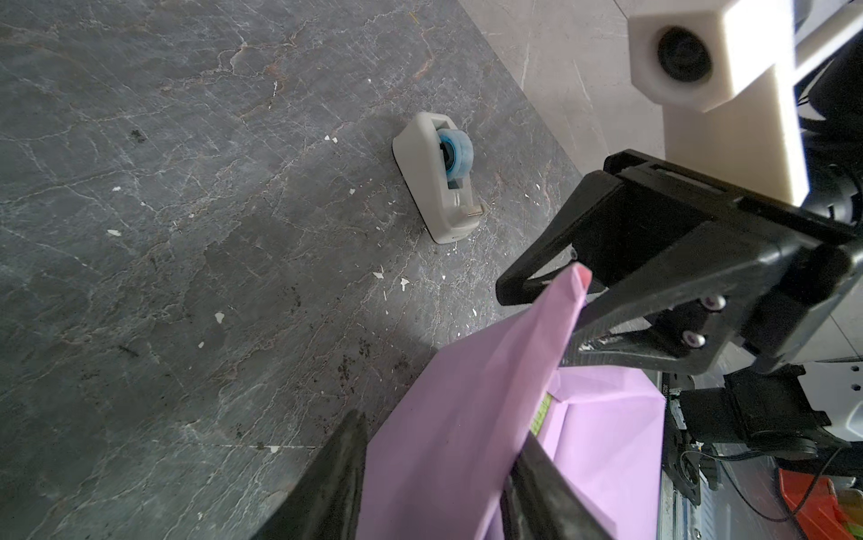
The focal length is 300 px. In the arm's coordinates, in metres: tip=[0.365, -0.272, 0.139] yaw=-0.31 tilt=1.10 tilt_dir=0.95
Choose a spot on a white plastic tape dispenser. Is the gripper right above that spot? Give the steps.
White plastic tape dispenser: at (436, 178)
Where the gripper would land: (428, 430)
Error right in the picture ≈ 0.060 m
Error up in the picture ≈ 0.203 m
Picture right, in the arm's axes = (cos(yaw), sin(yaw)) = (cos(-0.31), sin(-0.31)) = (0.952, -0.305)
Picture up, in the arm's axes = (-sin(yaw), cos(yaw)) = (0.305, 0.952)
Move = error right × picture right + error up × picture up = 0.060 × (0.952, -0.305) + 0.203 × (0.305, 0.952) = (0.119, 0.175) m
Goal = tip + move = (0.365, -0.272) + (0.119, 0.175) = (0.484, -0.097) m
Distance to move = √(0.119² + 0.175²) = 0.212 m
Lined up (within 0.02 m)? 0.212 ≥ 0.02, so no
